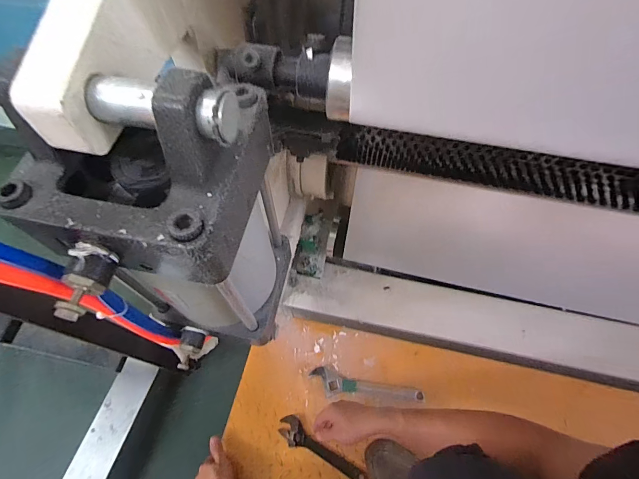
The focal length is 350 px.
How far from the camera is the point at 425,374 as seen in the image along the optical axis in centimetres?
74.6

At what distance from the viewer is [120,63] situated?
214mm

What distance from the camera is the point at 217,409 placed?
1.080 m

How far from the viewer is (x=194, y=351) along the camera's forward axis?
393mm

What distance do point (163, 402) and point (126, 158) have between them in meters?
0.937

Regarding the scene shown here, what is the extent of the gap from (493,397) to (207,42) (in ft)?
2.607

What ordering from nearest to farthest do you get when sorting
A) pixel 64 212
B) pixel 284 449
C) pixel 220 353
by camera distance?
pixel 64 212 < pixel 284 449 < pixel 220 353

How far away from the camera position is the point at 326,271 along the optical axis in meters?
0.929

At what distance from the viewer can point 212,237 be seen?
204mm

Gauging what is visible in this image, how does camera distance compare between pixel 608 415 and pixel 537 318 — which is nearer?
pixel 608 415

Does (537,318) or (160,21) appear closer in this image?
(160,21)

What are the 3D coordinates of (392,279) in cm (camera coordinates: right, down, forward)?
(19.5, 10.7, 91.8)

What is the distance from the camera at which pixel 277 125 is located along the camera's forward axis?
55.2 cm

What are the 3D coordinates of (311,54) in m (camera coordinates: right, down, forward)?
(-0.006, -0.140, 0.268)

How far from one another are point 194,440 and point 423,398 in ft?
2.412

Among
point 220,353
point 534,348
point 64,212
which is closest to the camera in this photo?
point 64,212

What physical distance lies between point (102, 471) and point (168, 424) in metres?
0.181

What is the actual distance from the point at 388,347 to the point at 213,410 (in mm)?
649

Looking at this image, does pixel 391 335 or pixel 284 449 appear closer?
pixel 284 449

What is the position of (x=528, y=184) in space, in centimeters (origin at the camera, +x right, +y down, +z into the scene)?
(27.3, -7.2, 45.7)

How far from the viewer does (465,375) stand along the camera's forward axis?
2.400 ft

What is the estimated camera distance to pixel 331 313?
89.8cm

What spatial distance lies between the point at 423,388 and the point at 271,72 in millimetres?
700
